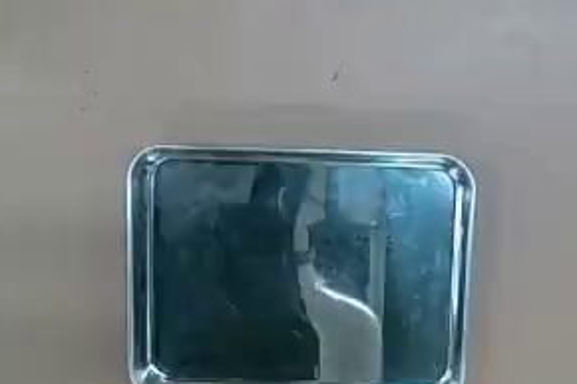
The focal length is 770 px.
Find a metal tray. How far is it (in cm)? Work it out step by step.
Pixel: (297, 277)
Edge pixels: (129, 272), (467, 283)
Size in pixels = sqrt((467 - 129)^2 + (283 - 272)^2) = 338 px
Actual size ≈ 26.7 cm
Distance from the camera = focal length * actual size / size in pixels = 770 * 26.7 / 338 = 60.8 cm
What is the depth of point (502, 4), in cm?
58.7
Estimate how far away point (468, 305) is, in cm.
61.8
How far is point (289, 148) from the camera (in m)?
0.602
